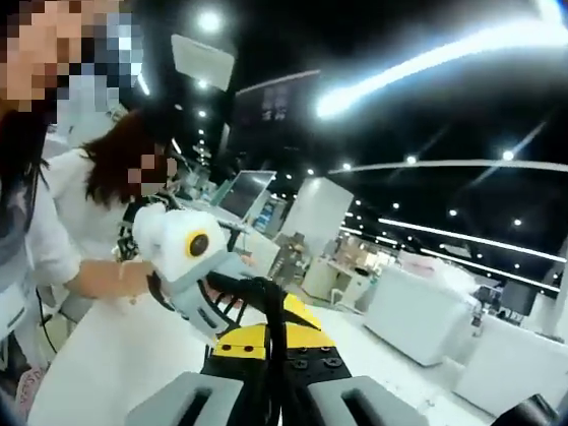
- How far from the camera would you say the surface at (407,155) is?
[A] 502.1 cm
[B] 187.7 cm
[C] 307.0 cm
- [C]
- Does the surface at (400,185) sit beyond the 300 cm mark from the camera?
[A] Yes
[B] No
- [A]
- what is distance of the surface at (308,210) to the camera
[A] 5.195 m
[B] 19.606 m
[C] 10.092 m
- [A]
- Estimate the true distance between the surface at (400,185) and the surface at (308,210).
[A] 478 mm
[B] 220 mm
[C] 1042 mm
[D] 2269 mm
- [D]
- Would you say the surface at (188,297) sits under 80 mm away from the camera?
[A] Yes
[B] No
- [B]
